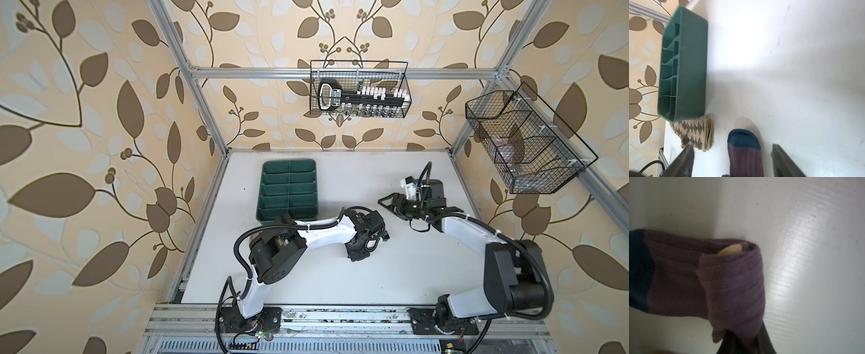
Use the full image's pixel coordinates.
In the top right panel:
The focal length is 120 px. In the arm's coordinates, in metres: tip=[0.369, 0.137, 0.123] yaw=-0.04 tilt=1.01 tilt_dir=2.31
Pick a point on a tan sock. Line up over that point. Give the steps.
Tan sock: at (695, 132)
Spot straight below the gripper: (792, 132)
Offset right in the image ≈ -0.294 m
Offset up in the image ≈ -0.042 m
Image right, in the arm's axes = (cos(yaw), sin(yaw)) = (cos(-0.04), sin(-0.04)) = (0.999, -0.040)
Image up, in the arm's axes = (-sin(yaw), cos(yaw)) = (0.040, 0.999)
Move = offset right × image right + offset up × image up = -0.294 × (0.999, -0.040) + (-0.042) × (0.040, 0.999) = (-0.295, -0.030) m
Target = tip + move = (0.369, 0.137) + (-0.295, -0.030) = (0.074, 0.107) m
Distance to move = √((-0.295)² + (-0.030)²) = 0.297 m
Lined up before the move (within 0.02 m)? 0.297 ≥ 0.02, so no
